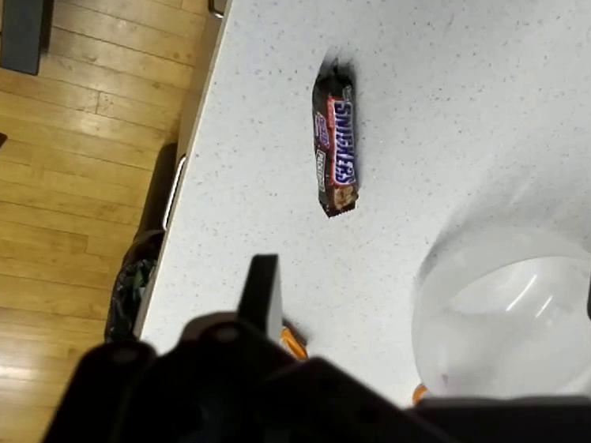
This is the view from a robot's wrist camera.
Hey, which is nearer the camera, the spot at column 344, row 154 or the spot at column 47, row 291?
spot at column 344, row 154

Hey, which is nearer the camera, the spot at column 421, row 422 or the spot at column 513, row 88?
spot at column 421, row 422

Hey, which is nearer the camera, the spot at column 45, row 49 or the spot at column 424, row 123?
spot at column 424, row 123

